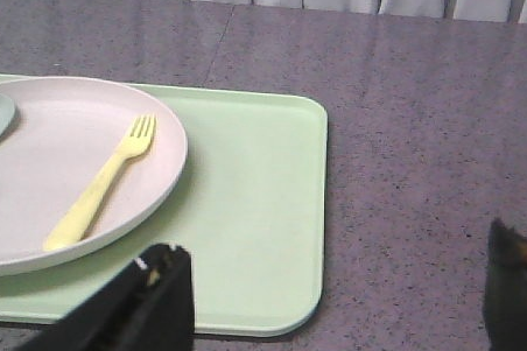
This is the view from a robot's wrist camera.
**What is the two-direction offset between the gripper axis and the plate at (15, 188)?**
You'd move 236 mm left and 127 mm down.

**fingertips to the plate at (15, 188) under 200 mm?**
no

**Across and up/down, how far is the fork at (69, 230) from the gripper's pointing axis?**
Move the gripper 176 mm left and 133 mm down.

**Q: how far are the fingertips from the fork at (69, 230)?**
About 326 mm straight-line.

